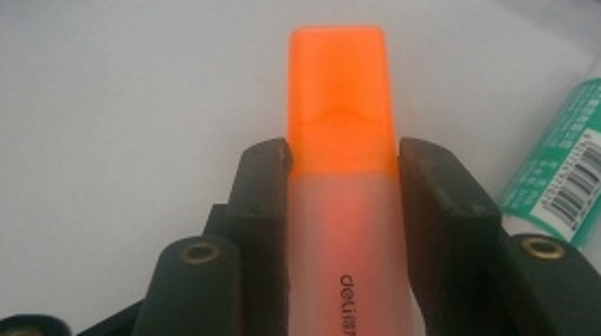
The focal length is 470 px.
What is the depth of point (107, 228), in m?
0.15
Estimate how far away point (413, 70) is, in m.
0.17
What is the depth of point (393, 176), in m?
0.10
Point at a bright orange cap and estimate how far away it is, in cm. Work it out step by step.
Location: (339, 111)
Edge pixels: (288, 101), (388, 99)
Size in pixels = √((388 - 288)² + (101 - 99)²) = 100 px
True size ≈ 2.3 cm
Distance from the camera = focal length × true size / size in pixels = 470 × 2.3 / 100 = 10.8 cm
